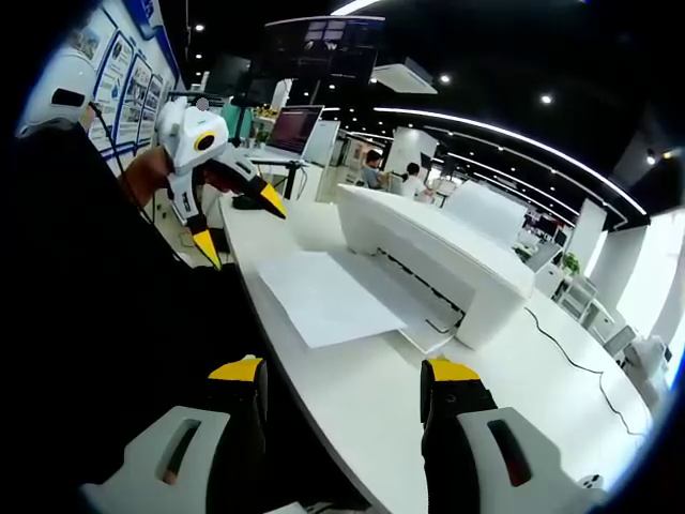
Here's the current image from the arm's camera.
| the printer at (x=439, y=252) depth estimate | 11.5 inches |
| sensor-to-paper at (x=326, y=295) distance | 11.3 inches |
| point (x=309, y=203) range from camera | 32.1 inches |
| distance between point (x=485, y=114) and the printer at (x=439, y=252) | 175.0 inches |
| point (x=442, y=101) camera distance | 127.5 inches |
